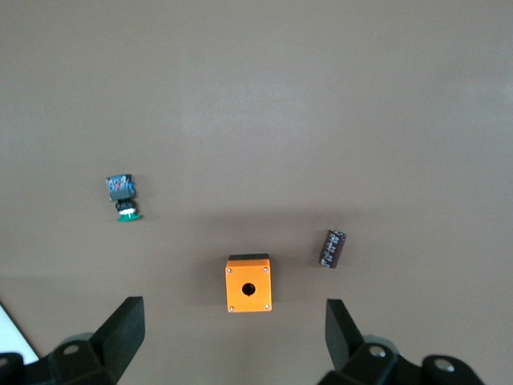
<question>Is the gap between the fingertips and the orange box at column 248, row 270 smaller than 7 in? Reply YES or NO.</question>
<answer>NO.</answer>
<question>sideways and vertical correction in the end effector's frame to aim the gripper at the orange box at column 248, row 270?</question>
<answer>Left 0.1 in / down 4.1 in.</answer>
